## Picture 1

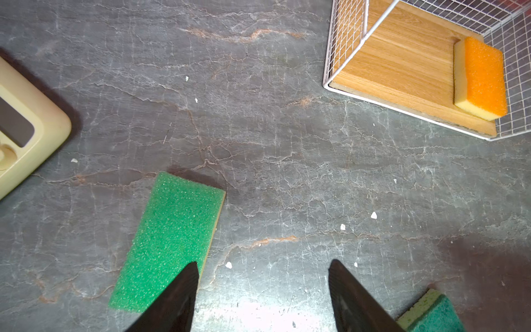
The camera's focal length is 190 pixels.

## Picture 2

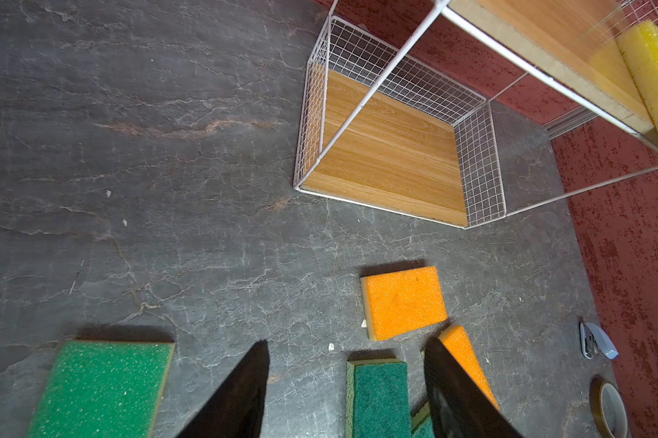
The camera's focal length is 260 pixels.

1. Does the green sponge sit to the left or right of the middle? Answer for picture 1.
Left
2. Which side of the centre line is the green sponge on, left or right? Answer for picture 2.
Left
